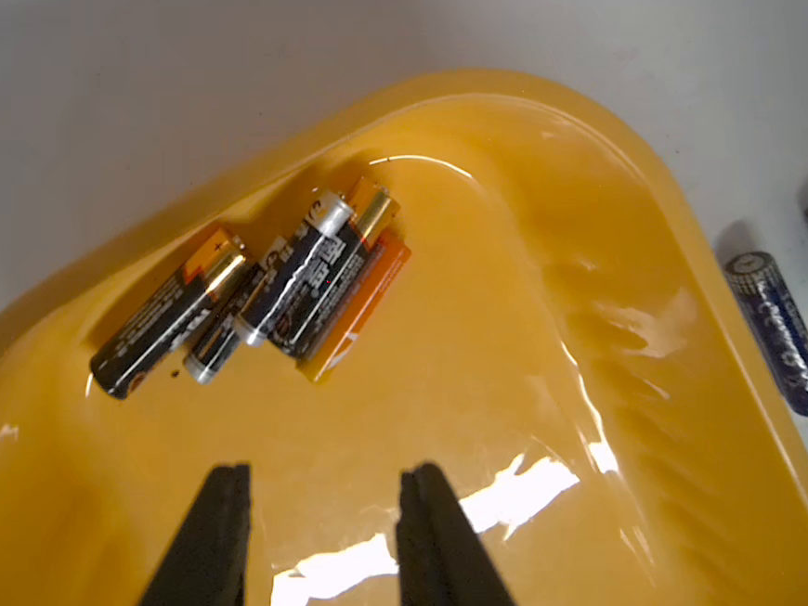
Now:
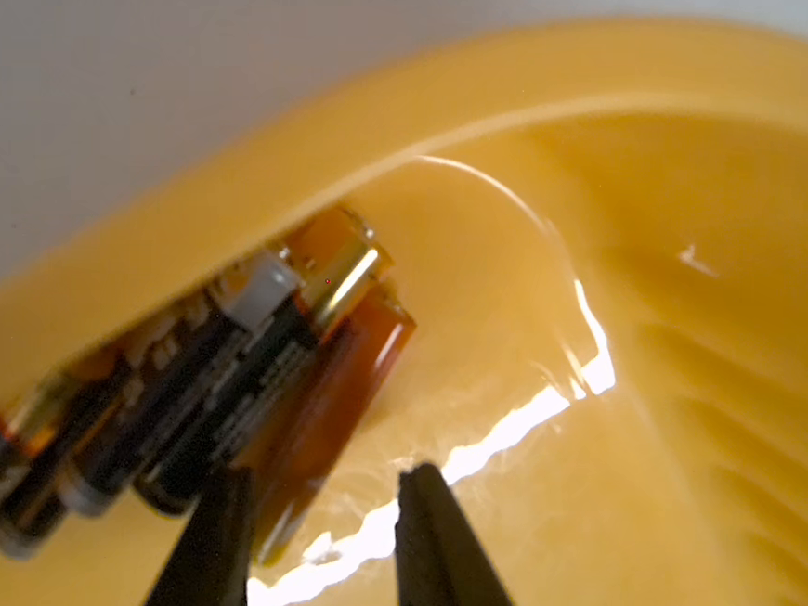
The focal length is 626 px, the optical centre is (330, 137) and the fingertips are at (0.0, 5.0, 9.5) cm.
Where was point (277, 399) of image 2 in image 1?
[345, 288]
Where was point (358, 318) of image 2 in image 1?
[383, 239]
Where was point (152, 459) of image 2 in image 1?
[280, 319]
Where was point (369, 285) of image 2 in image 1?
[388, 220]
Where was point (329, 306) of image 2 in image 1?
[368, 230]
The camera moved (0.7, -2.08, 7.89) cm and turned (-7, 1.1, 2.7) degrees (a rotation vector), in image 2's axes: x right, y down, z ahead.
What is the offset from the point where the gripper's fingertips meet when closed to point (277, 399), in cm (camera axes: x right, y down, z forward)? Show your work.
Match in image 1: (345, 288)
Lens distortion: small
Without the rotation = (345, 288) rotated by (7, -1.1, -2.7) degrees = (338, 208)
Disparity in y = 208 - 399 = -191 px
Pixels from centre = 208 - 137 = 71 px
Depth = (focal length * move down - pixels from centre * move ahead) / disparity = (626 * (-2.08) - 71 * 7.89) / (-191) = (-1302.08 - 560.19) / (-191) = -1862.27 / (-191) = 9.8 cm
Right of the camera ≈ -0.8 cm
Down from the camera ≈ 3.8 cm
From the fingertips = (right, down, depth) - fingertips = (-0.8, 3.8, 9.8) - (0.0, 5.0, 9.5) = (-0.8, -1.2, 0.3) cm
Would closing now pinch that exact spot? maybe
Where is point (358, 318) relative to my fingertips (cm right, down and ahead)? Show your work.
Match in image 1: (383, 239)
Lens distortion: small
Without the rotation = (383, 239) rotated by (7, -1.1, -2.7) degrees = (373, 159)
Disparity in y = 159 - 318 = -159 px
Pixels from centre = 159 - 137 = 22 px
Depth = (focal length * move down - pixels from centre * move ahead) / disparity = (626 * (-2.08) - 22 * 7.89) / (-159) = (-1302.08 - 173.58) / (-159) = -1475.66 / (-159) = 9.3 cm
Right of the camera ≈ 0.4 cm
Down from the camera ≈ 2.5 cm
From the fingertips = (right, down, depth) - fingertips = (0.4, 2.5, 9.3) - (0.0, 5.0, 9.5) = (0.4, -2.5, -0.2) cm
Would closing now pinch that exact spot? no
